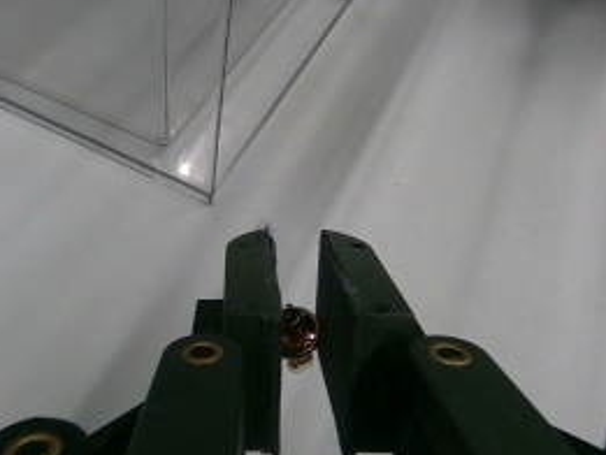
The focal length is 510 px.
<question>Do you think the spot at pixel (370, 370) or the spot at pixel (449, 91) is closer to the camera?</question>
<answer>spot at pixel (370, 370)</answer>
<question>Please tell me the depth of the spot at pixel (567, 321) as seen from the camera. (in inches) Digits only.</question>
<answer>7.1</answer>
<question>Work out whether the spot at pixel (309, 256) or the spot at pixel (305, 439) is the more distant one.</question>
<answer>spot at pixel (309, 256)</answer>
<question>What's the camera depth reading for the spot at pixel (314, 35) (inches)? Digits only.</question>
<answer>9.8</answer>
